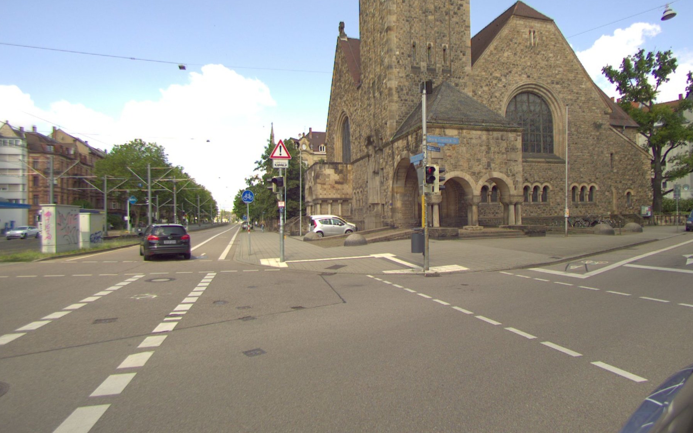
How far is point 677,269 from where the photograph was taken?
33.6ft

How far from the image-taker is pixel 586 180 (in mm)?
34735

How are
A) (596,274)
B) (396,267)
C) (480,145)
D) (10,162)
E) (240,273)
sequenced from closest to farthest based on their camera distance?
(596,274) → (240,273) → (396,267) → (480,145) → (10,162)

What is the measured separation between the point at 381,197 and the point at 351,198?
26.7 feet

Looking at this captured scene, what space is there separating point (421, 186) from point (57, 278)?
10961 millimetres

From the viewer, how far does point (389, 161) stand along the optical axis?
2831 cm

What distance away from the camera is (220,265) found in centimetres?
1385

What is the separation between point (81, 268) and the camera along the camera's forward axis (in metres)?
12.8

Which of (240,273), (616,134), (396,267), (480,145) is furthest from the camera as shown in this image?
(616,134)

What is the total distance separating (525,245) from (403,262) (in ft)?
24.3

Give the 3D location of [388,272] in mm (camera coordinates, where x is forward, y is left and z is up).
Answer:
(11677, -1289, -1647)

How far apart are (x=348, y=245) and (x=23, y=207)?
68.3 m

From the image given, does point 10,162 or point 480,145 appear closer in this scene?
point 480,145

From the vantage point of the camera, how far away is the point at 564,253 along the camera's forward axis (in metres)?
14.2

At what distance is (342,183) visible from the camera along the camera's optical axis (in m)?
37.7

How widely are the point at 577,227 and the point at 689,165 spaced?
35.0 meters

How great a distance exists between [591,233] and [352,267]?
19877mm

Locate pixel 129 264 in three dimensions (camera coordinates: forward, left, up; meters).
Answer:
(14.08, 7.89, -1.68)

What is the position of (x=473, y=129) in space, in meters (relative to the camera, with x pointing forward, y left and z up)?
(23.57, -7.86, 5.20)

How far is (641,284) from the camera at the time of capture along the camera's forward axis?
8.46 m

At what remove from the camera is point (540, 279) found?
967 centimetres

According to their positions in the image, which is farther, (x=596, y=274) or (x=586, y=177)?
(x=586, y=177)
